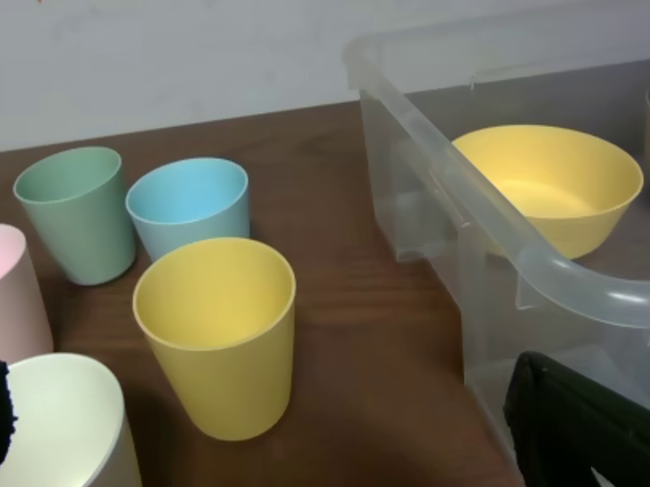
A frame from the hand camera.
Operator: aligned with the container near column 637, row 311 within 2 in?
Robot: No
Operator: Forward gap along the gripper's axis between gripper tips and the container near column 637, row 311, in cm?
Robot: 4.3 cm
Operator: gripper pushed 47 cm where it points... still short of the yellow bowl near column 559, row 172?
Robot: No
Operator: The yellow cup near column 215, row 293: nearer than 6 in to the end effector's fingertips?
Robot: No
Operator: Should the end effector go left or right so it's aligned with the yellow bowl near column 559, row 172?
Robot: Right
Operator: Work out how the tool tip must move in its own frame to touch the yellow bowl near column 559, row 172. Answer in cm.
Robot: 22.0 cm to the right, 7.1 cm down and 26.7 cm forward
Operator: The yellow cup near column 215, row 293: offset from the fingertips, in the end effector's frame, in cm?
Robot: 1.8 cm to the left, 9.9 cm down and 16.2 cm forward
